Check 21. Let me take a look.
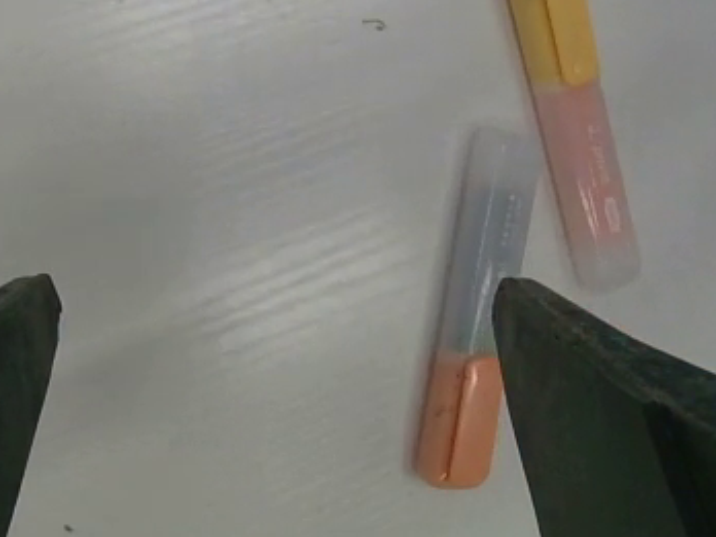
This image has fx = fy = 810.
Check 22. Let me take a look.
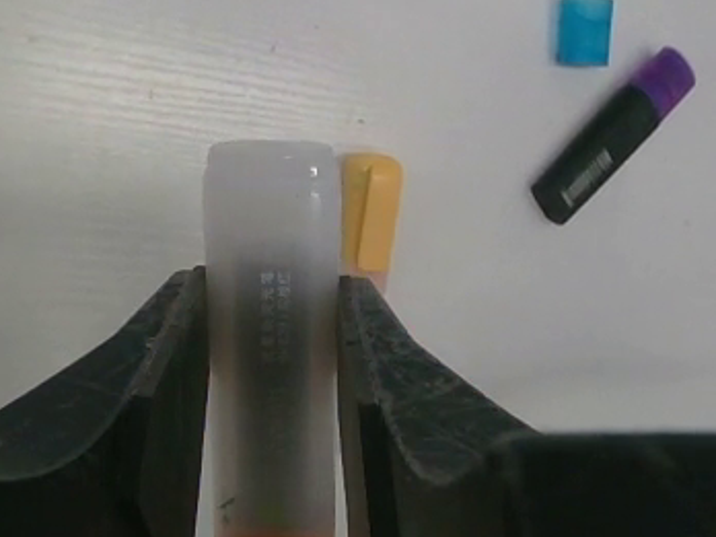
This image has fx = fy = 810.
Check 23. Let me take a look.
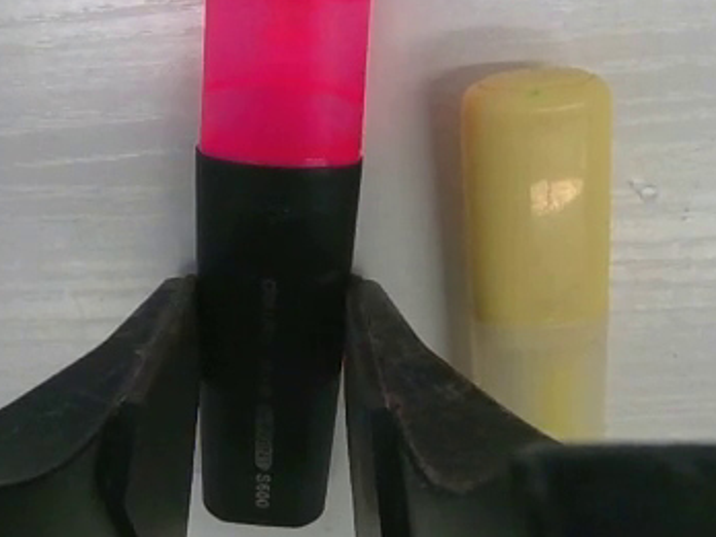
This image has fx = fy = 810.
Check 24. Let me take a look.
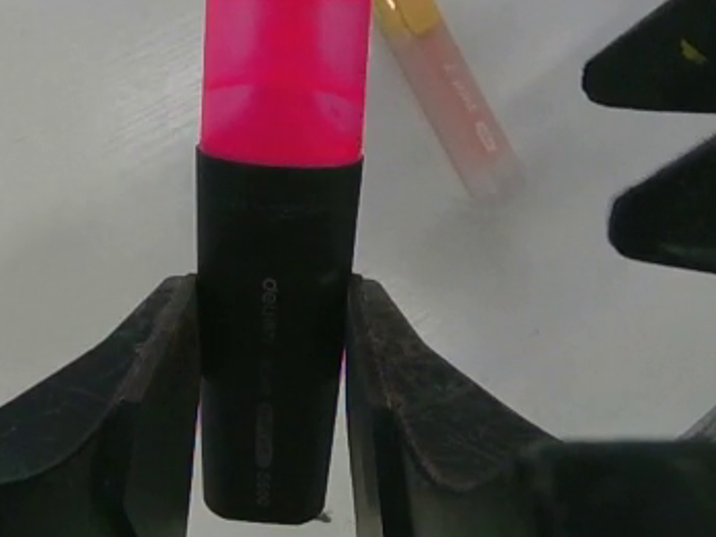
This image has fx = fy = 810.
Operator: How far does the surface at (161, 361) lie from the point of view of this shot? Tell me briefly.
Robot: 10.2 cm from the camera.
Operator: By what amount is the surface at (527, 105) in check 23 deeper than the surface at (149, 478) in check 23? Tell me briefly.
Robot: Approximately 3.2 cm.
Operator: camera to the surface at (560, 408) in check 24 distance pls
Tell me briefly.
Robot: Depth: 34.2 cm.
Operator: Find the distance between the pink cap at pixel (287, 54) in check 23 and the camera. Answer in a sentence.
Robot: The camera is 11.8 cm from the pink cap at pixel (287, 54) in check 23.
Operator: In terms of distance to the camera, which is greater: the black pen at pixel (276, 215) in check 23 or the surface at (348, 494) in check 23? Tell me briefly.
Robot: The surface at (348, 494) in check 23, I'd say.
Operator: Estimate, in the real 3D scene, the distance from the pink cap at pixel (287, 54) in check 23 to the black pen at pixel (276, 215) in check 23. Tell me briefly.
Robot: About 2.5 cm, straight-line.
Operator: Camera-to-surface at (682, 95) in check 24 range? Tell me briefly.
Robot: Depth: 23.0 cm.
